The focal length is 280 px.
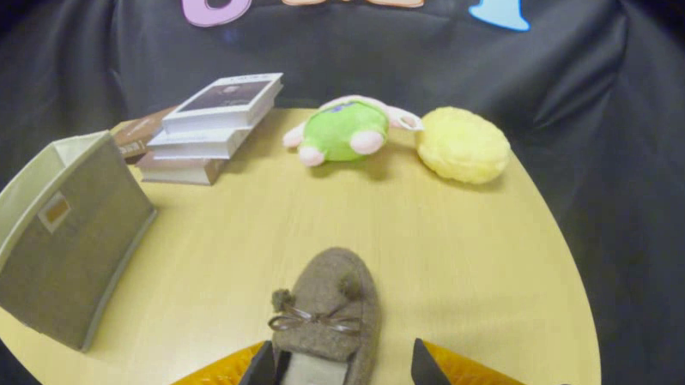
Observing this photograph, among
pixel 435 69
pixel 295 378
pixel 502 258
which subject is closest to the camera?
pixel 295 378

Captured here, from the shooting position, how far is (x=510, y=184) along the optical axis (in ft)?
1.450

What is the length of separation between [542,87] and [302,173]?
0.711 meters

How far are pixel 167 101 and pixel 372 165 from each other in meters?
0.874

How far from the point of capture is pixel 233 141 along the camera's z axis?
0.439 meters

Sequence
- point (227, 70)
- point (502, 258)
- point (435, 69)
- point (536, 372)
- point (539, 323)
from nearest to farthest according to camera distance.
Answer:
point (536, 372) < point (539, 323) < point (502, 258) < point (435, 69) < point (227, 70)

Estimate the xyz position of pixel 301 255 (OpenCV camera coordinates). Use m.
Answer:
(-0.050, 0.088, 0.332)

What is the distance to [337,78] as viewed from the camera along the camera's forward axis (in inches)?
30.35

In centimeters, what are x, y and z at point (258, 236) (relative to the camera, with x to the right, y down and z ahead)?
(-11.1, 6.4, 35.7)

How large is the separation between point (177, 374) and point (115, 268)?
0.197 meters

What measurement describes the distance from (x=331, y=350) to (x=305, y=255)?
6.79 inches

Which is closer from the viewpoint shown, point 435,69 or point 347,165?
point 347,165

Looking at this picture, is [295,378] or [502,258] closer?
[295,378]

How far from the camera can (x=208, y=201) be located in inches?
16.13

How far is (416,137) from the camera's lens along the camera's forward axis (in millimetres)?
470

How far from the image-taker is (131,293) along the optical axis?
0.895 ft

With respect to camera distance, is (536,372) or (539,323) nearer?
(536,372)

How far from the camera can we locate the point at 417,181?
1.452 feet

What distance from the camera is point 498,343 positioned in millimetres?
232

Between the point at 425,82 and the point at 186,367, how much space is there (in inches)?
34.20

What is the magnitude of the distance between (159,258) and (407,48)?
782 mm

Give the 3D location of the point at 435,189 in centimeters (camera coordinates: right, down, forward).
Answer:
(14.5, -0.8, 42.7)

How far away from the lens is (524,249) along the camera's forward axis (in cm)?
33.4
